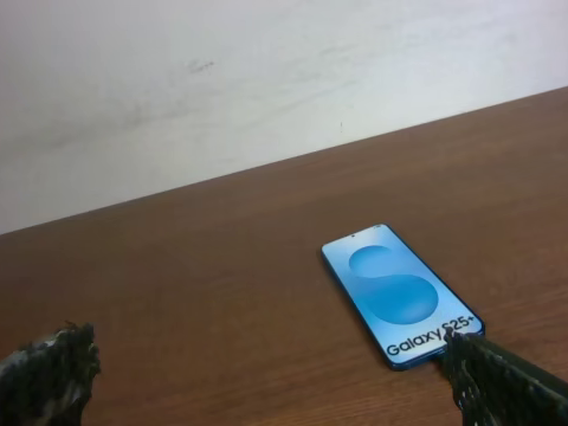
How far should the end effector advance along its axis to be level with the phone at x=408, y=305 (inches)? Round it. Around 7 inches to go.
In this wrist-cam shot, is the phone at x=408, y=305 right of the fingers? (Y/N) Y
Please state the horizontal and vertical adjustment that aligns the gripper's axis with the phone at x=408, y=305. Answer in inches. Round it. Move 4 inches right and 5 inches down.
